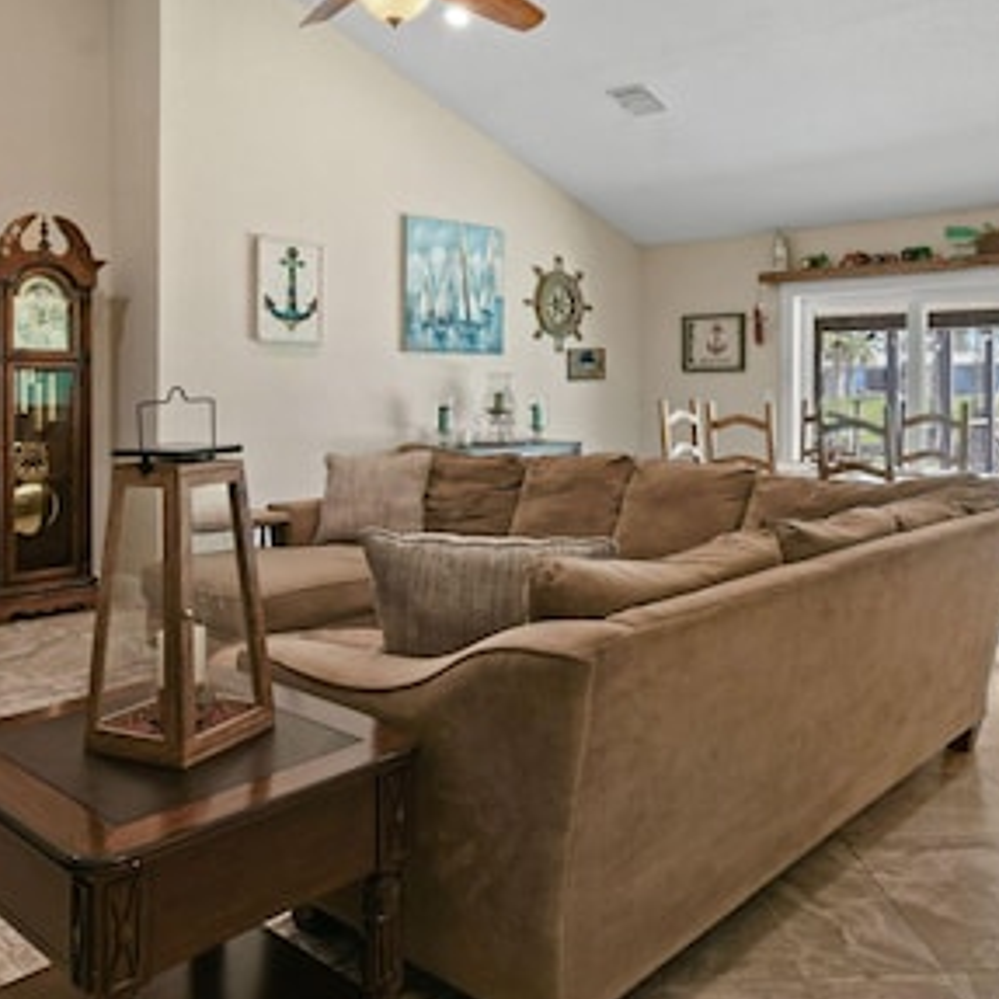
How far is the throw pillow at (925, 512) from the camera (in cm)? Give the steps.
Edges: (891, 518), (967, 506)
Physical size ≈ 22.1 cm
Size in the image = √((967 - 891)² + (518 - 506)²) = 77 px
Focal length ≈ 1000 px
Distance = focal length × physical size / size in the image = 1000 × 22.1 / 77 = 287.0 cm
